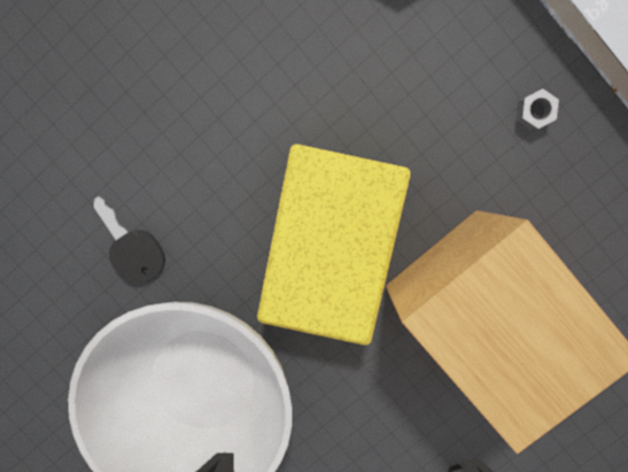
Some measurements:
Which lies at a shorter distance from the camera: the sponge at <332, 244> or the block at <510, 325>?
the block

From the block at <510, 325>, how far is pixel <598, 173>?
around 11.0 cm

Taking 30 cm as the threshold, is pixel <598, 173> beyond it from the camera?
no

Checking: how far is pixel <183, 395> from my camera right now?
around 25.0 cm

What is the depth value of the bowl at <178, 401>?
around 25.1 cm

